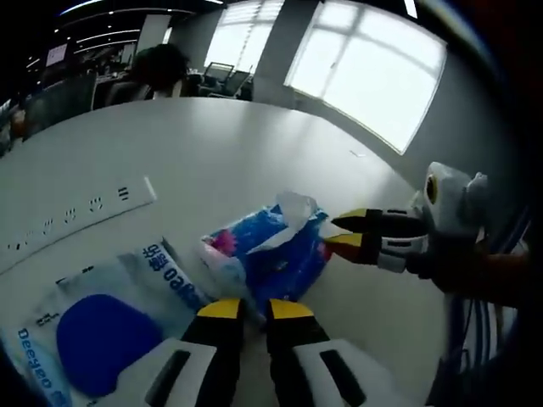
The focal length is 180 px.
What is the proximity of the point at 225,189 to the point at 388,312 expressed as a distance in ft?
0.913

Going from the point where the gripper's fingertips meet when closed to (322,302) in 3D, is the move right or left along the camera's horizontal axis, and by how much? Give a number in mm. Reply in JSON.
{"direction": "right", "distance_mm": 65}

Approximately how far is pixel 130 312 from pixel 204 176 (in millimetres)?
197

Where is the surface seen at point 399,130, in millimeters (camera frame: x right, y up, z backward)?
(1327, 822, -1230)

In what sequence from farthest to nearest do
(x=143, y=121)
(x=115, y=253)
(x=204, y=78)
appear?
(x=204, y=78), (x=143, y=121), (x=115, y=253)

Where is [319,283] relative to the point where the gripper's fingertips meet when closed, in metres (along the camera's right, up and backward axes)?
(0.064, -0.024, -0.054)

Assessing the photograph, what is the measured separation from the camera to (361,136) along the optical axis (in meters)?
1.496

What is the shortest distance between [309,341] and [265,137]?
0.404 meters

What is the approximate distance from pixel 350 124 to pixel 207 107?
163.3 cm

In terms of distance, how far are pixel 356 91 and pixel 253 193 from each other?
6.538ft

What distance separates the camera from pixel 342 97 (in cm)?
154.6

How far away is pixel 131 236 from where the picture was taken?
0.500ft

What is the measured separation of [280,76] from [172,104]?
221.5 cm

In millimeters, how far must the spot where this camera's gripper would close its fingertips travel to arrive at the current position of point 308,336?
65

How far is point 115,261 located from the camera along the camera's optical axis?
0.128 metres

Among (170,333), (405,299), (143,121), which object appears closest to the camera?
(170,333)

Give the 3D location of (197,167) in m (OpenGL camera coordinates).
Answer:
(-0.099, 0.071, -0.253)

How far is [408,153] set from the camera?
118.3 centimetres

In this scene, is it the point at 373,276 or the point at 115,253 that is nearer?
the point at 115,253

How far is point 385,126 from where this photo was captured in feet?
4.362

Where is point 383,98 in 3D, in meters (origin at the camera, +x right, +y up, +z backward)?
(1.208, 1.156, -1.207)

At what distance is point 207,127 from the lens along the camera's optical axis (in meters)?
0.361

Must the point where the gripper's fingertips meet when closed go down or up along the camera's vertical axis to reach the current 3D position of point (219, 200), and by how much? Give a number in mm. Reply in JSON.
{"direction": "up", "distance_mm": 68}

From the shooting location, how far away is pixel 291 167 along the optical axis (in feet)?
1.072

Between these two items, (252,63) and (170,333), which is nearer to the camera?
(170,333)

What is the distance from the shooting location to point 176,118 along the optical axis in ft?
1.213

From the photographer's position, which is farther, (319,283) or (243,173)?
(243,173)
